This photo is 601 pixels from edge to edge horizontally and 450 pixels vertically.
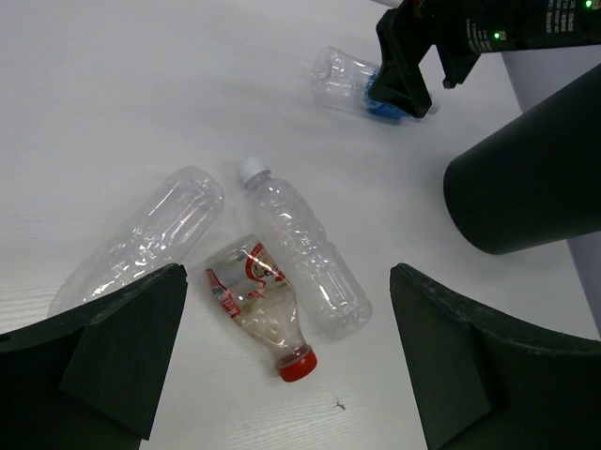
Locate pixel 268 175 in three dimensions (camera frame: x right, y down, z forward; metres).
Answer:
(-0.038, -0.060, 0.401)

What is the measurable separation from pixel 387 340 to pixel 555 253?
0.41 m

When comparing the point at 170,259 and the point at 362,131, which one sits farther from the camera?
the point at 362,131

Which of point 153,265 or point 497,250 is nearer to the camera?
point 153,265

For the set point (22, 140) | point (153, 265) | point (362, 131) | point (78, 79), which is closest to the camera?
point (153, 265)

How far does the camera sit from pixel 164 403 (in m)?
0.33

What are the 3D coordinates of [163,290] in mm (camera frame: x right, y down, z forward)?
(-48, 21, 127)

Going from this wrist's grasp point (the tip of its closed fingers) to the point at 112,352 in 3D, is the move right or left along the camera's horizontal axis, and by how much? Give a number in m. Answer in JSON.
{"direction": "left", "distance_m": 0.043}

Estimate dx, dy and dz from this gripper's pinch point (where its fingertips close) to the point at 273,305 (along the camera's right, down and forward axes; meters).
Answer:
(-0.023, 0.058, 0.213)

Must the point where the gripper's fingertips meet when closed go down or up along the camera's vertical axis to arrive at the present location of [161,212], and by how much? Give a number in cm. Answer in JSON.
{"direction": "up", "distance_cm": 3.2}

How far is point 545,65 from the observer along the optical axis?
77.3 cm

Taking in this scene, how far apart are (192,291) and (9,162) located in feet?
0.66

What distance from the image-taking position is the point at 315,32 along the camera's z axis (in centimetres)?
55.8

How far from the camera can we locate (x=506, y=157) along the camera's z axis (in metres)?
0.48

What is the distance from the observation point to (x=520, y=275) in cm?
59.0

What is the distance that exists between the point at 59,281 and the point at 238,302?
6.23 inches

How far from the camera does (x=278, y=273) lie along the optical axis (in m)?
0.36

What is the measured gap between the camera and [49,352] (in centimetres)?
7.0

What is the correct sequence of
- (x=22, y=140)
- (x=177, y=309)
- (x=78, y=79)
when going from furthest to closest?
(x=78, y=79) > (x=22, y=140) > (x=177, y=309)

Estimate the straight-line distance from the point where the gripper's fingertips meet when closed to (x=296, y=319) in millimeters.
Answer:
228

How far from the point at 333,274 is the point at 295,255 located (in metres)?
0.04

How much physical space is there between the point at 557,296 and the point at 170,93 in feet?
2.21

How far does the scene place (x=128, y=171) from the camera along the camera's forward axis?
37.3cm

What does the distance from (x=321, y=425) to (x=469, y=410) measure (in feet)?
1.12

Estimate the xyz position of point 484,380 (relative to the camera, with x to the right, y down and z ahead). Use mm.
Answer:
(37, 31, 75)

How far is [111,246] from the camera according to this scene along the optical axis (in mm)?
308
